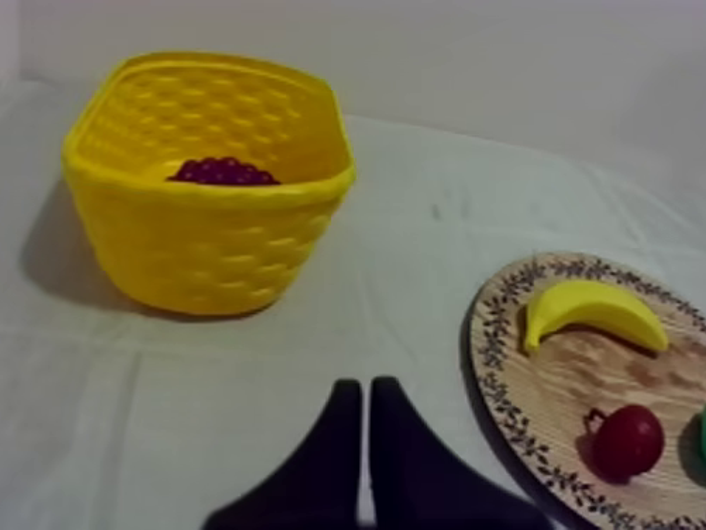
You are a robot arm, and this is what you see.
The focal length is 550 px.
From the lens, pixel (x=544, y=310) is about 415 mm away.
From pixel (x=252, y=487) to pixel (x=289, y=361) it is 100 mm.
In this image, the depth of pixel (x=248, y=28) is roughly 605 mm.
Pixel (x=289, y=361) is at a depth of 363 mm.
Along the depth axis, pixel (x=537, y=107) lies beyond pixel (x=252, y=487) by 413 mm.
